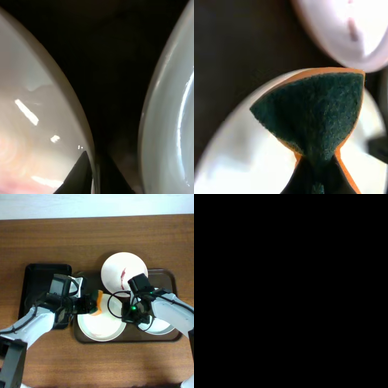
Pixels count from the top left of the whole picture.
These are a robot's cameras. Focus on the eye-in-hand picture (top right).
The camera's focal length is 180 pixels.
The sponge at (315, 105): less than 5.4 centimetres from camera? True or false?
False.
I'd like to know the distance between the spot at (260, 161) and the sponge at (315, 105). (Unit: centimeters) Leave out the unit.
7.6
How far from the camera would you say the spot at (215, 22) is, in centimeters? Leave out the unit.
12.3
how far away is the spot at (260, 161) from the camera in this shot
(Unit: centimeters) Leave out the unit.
13.3
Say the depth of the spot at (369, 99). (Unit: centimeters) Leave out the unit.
17.5
